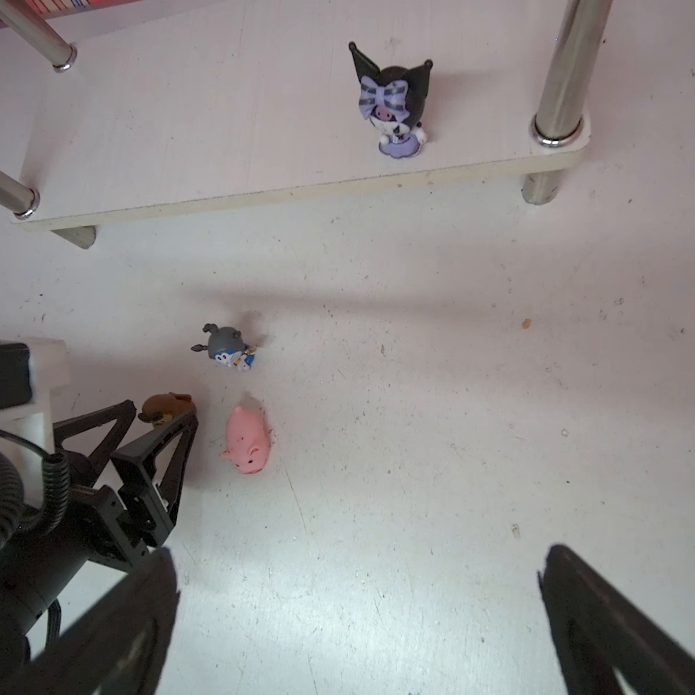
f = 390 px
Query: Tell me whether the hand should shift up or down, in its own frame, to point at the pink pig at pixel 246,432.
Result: Down.
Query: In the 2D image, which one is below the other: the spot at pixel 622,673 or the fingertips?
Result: The spot at pixel 622,673.
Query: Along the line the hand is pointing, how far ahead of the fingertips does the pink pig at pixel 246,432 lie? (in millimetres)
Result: 185 millimetres.
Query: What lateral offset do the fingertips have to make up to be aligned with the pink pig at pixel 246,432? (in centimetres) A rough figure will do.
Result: Left: 9 centimetres.
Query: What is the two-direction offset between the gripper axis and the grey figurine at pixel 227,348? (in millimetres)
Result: Left: 108 millimetres, then down: 55 millimetres.
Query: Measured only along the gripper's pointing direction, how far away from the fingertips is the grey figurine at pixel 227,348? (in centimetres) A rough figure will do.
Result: 22 centimetres.
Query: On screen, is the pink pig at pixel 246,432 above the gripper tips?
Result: Yes.
